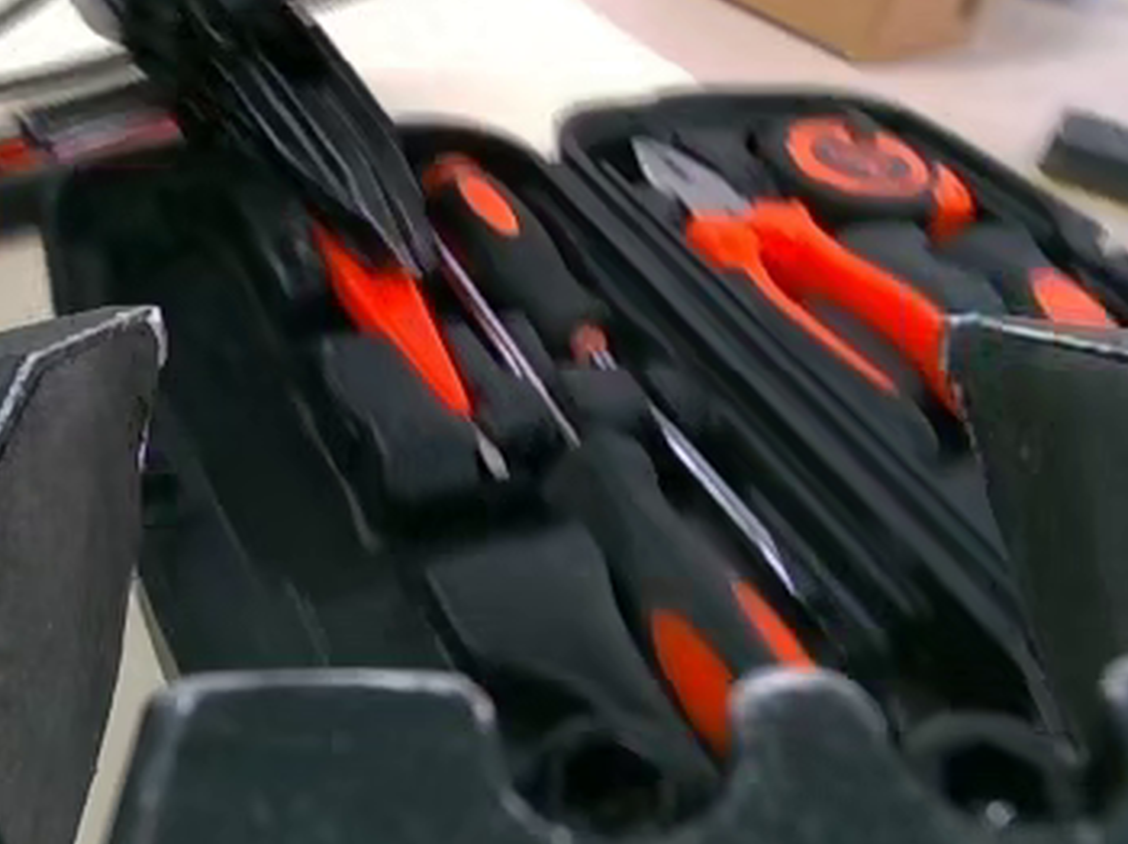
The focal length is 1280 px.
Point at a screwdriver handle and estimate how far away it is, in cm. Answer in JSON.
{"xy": [697, 616], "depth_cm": 22.9}
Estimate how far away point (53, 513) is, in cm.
7.5
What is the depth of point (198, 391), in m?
0.29
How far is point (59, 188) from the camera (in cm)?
32.8
